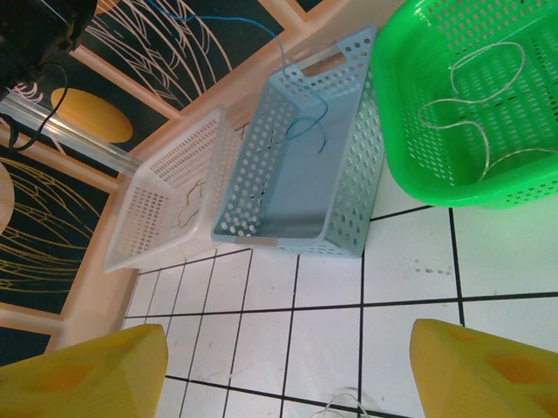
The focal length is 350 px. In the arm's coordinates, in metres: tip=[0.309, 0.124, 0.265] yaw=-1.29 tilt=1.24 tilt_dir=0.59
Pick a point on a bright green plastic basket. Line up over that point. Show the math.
Bright green plastic basket: pixel (437, 165)
Spot straight below the gripper: below the picture
Offset right in the picture ~ 0.019 m
Offset up in the picture ~ 0.205 m
Picture right, in the arm's axes = (cos(yaw), sin(yaw)) = (cos(-1.29), sin(-1.29)) = (0.277, -0.961)
Picture up, in the arm's axes = (-sin(yaw), cos(yaw)) = (0.961, 0.277)
Move = offset right * picture right + offset up * picture up = 0.019 * (0.277, -0.961) + 0.205 * (0.961, 0.277) = (0.202, 0.039) m
Goal = tip + move = (0.309, 0.124) + (0.202, 0.039) = (0.511, 0.163) m
Distance to move = sqrt(0.202**2 + 0.039**2) = 0.206 m
Already lined up (within 0.02 m)? 0.206 >= 0.02, so no
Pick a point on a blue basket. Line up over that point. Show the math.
Blue basket: pixel (295, 198)
Spot straight below the gripper: below the picture
Offset right in the picture ~ -0.185 m
Offset up in the picture ~ 0.304 m
Picture right, in the arm's axes = (cos(yaw), sin(yaw)) = (cos(-1.29), sin(-1.29)) = (0.277, -0.961)
Picture up, in the arm's axes = (-sin(yaw), cos(yaw)) = (0.961, 0.277)
Move = offset right * picture right + offset up * picture up = -0.185 * (0.277, -0.961) + 0.304 * (0.961, 0.277) = (0.241, 0.262) m
Goal = tip + move = (0.309, 0.124) + (0.241, 0.262) = (0.550, 0.386) m
Distance to move = sqrt(0.241**2 + 0.262**2) = 0.356 m
Already lined up (within 0.02 m)? 0.356 >= 0.02, so no
